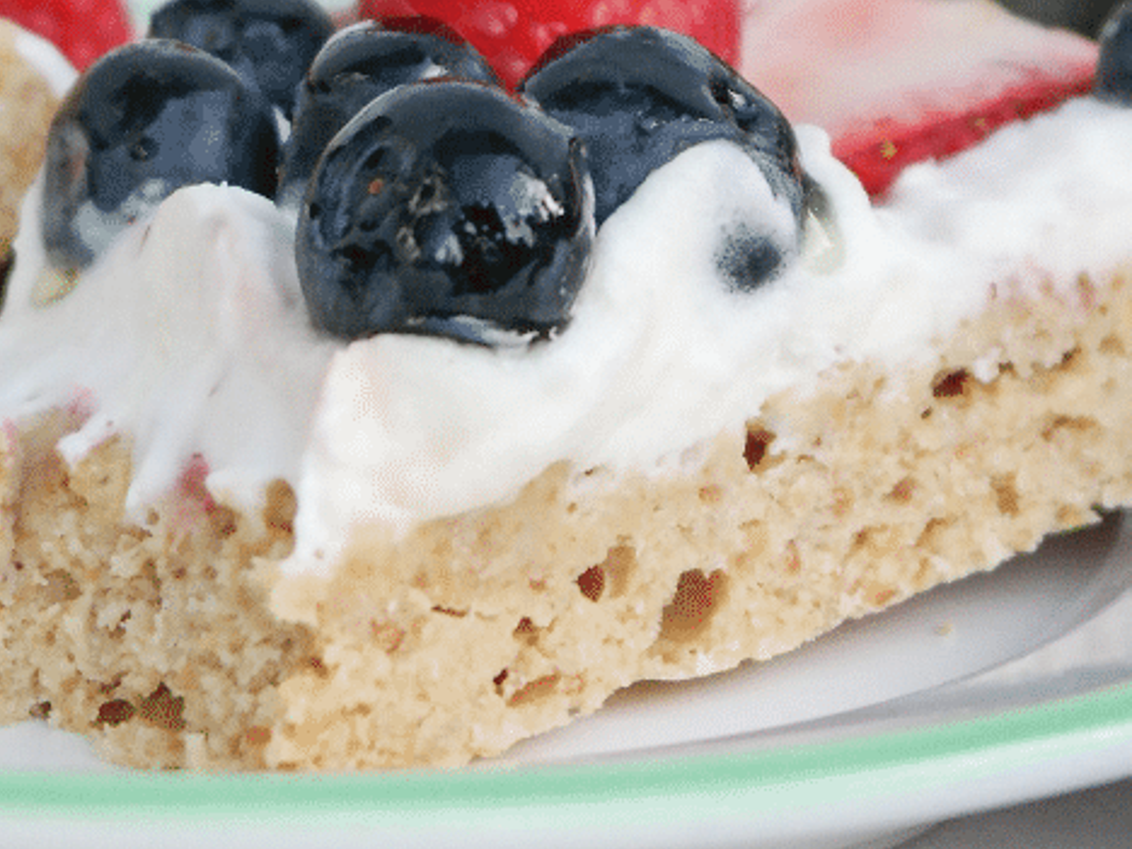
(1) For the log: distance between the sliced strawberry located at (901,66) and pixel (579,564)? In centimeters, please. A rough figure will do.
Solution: The distance is about 5 cm.
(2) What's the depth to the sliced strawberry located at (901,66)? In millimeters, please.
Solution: Its depth is about 283 mm.
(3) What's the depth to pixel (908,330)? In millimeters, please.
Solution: It's 265 mm away.
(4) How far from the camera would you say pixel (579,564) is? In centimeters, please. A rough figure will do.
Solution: The camera is 25 cm from pixel (579,564).
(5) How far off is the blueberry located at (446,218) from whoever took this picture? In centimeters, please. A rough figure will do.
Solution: The blueberry located at (446,218) sits about 24 cm away.
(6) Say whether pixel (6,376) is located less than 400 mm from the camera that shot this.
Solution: Yep
